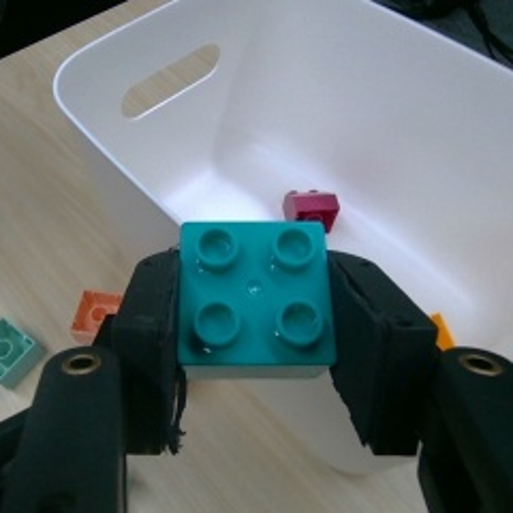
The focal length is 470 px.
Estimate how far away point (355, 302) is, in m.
0.082
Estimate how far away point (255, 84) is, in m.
0.348
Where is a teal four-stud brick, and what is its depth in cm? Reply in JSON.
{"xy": [255, 300], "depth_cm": 9.5}
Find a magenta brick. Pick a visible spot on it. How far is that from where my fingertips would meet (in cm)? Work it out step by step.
Where the fingertips would meet: pixel (247, 283), depth ≈ 11.2 cm
Magenta brick: pixel (313, 208), depth ≈ 32.9 cm
Ahead = object depth - fingertip depth = 32.9 - 11.2 = 21.7 cm
Right of the fingertips ≈ 6.4 cm
Down from the fingertips ≈ -4.0 cm
Distance = sqrt(ahead^2 + right^2 + down^2) = sqrt(21.7^2 + 6.4^2 + (-4.0)^2) = 23.0 cm
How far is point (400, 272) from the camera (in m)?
0.333
